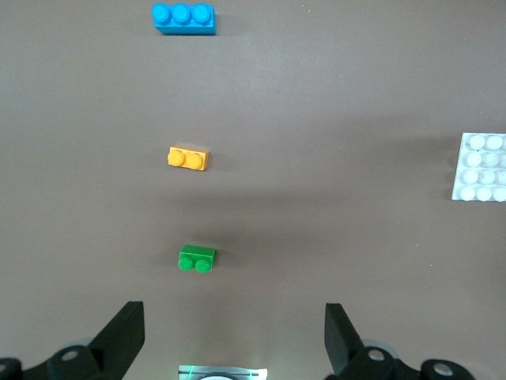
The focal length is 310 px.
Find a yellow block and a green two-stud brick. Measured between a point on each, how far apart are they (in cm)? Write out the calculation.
Yellow block: at (188, 158), depth ≈ 53.2 cm
Green two-stud brick: at (198, 258), depth ≈ 57.5 cm
Difference across the image ≈ 18.2 cm
Depth difference = 57.5 − 53.2 = 4.3 cm
Straight-line distance = √(difference across the image² + depth difference²) = √(18.2² + 4.3²) = 18.7 cm
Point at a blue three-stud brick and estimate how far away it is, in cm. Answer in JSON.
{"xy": [183, 17], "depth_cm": 47.1}
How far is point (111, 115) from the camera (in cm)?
55.4
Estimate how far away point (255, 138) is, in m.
0.564
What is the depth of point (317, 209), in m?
0.595
